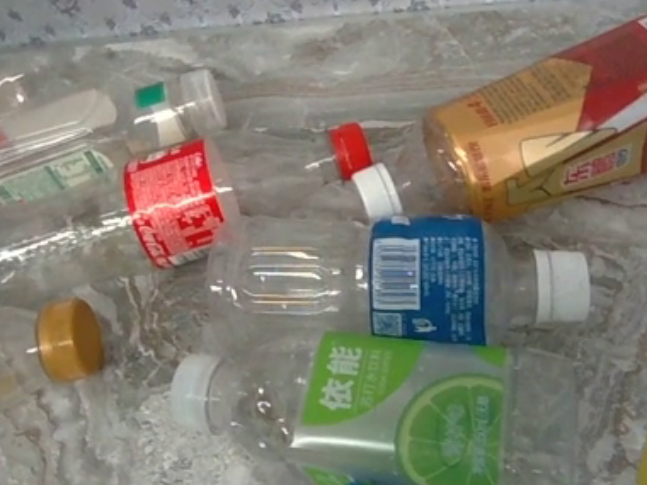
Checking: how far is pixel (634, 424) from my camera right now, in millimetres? Somewhere near 278 millimetres.
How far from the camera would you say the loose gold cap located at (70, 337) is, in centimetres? 32 centimetres or so.
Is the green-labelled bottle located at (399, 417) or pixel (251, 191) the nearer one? It looks like the green-labelled bottle located at (399, 417) is nearer.
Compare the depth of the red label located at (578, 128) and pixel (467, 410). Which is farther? The red label located at (578, 128) is further away.
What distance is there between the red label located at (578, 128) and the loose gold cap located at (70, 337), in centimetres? They're about 26 centimetres apart.
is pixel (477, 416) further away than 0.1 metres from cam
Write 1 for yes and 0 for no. 1
